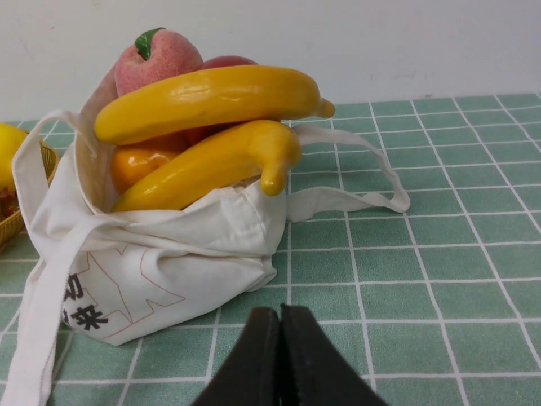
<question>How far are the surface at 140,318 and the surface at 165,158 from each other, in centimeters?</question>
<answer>About 11.5 cm</answer>
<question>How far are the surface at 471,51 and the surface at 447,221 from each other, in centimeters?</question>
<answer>About 26.2 cm</answer>
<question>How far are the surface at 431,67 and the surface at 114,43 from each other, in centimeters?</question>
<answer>About 35.3 cm</answer>
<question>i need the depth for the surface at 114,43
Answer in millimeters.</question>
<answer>About 556 mm</answer>
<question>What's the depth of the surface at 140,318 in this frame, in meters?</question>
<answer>About 0.302 m</answer>
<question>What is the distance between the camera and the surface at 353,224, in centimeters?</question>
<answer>About 40.3 cm</answer>
